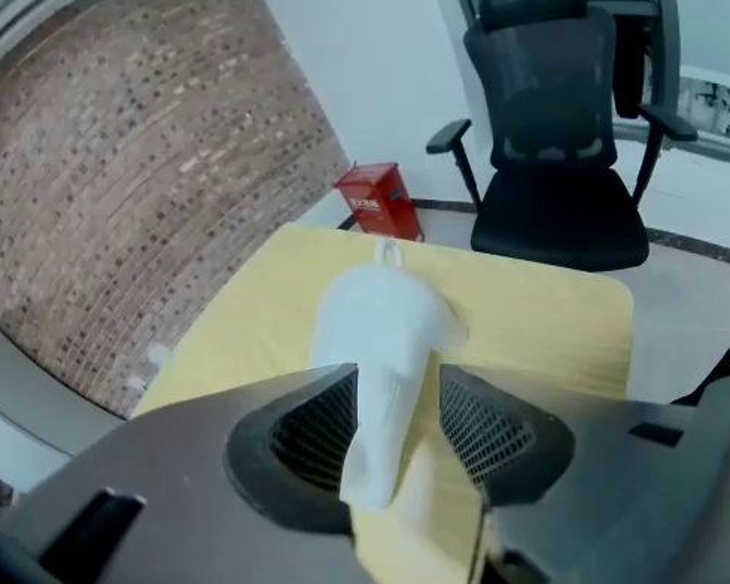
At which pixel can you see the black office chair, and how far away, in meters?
(553,130), 0.452 meters

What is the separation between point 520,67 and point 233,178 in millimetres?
1558

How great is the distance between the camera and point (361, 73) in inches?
36.71

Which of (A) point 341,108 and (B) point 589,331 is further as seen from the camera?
(A) point 341,108

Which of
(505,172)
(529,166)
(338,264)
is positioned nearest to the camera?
(338,264)

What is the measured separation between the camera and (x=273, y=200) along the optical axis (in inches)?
56.79

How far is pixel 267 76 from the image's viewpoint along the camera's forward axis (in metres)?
1.04

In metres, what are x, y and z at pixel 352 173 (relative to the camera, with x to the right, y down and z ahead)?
(-0.085, -0.646, 1.136)

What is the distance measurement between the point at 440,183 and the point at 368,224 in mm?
544

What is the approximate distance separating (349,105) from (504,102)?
42.65 inches

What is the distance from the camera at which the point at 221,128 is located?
1.05 meters

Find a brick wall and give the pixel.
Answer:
[115,207]

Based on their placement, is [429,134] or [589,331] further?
[429,134]

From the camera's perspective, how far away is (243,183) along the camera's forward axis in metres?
1.28

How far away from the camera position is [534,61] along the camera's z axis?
0.33 meters

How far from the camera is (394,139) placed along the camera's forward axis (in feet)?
3.99

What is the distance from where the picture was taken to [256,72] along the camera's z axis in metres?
0.99

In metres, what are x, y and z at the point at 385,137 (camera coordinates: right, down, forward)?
(0.104, -0.998, 1.251)

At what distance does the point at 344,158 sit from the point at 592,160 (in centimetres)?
166.6
